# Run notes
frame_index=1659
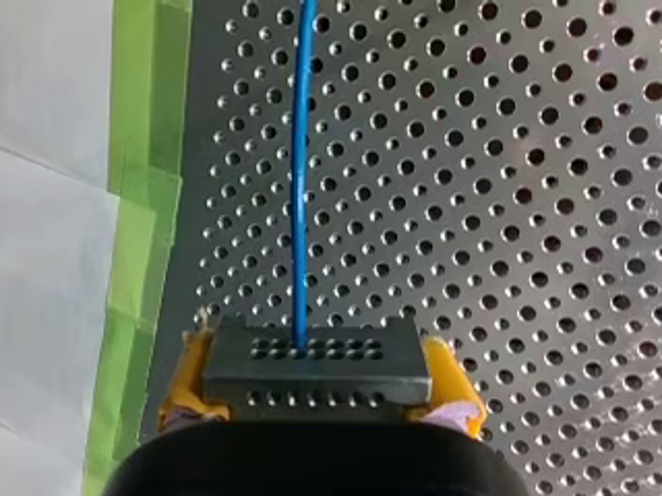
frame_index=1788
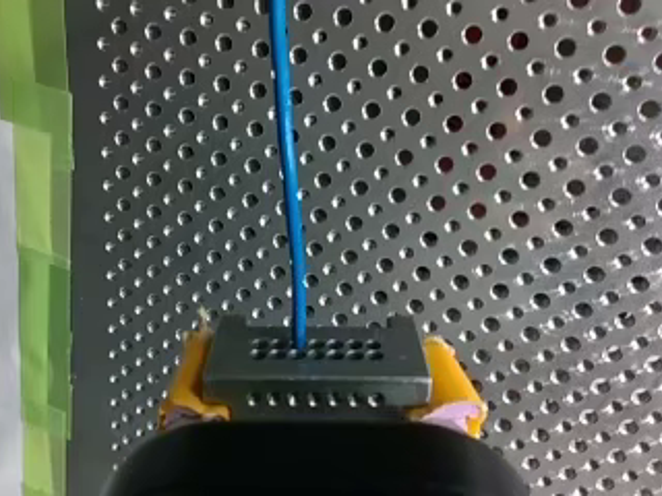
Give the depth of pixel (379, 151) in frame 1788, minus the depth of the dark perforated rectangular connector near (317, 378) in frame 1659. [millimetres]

206

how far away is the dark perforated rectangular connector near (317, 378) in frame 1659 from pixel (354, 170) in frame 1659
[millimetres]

246

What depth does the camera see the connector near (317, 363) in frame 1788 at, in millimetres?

114

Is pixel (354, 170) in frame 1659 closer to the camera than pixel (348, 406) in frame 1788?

no

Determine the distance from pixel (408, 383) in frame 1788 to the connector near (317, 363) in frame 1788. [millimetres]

17

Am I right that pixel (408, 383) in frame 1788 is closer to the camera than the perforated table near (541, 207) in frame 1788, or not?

yes

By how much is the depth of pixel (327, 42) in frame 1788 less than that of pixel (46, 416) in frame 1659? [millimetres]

179

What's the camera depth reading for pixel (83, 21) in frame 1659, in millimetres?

366

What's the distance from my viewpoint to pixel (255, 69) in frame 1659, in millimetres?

341

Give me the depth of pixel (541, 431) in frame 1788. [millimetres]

352

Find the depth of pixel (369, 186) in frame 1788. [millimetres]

323

